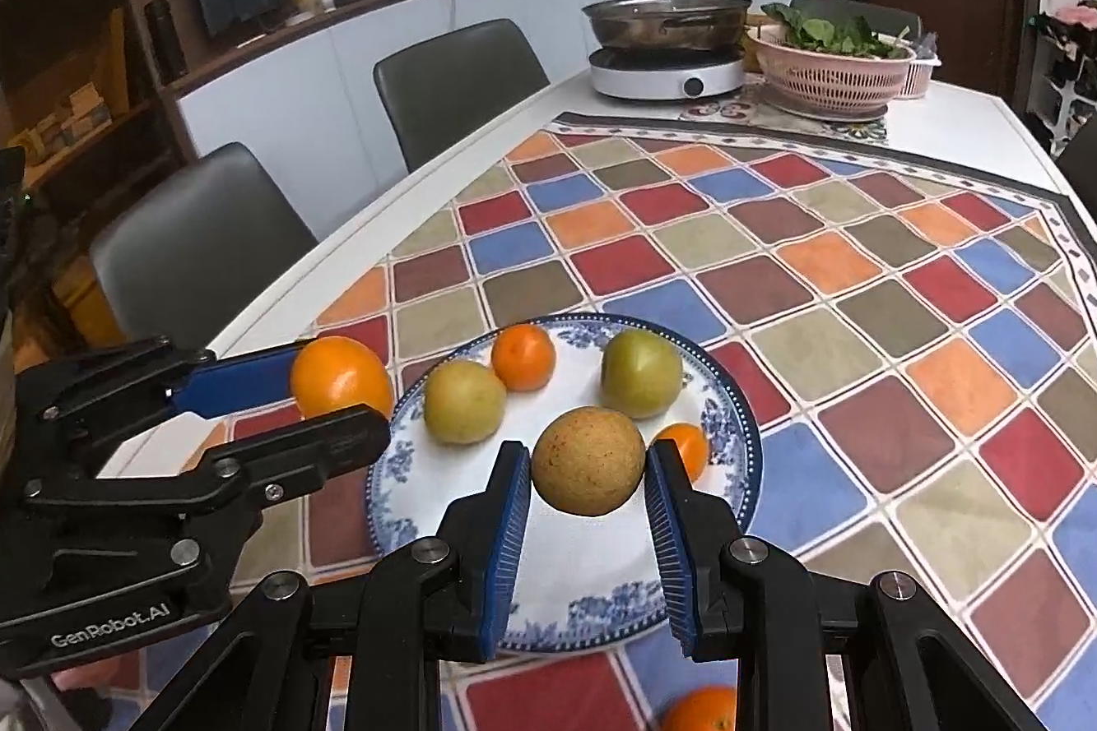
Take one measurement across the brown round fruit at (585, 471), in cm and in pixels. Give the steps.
True span: about 2.8 cm
Endpoints: (575, 514), (600, 408)
Span in pixels = sqrt((600 - 575)^2 + (514 - 408)^2) = 109 px
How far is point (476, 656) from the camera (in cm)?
6.5
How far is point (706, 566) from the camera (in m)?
0.078
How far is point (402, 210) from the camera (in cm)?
54.5
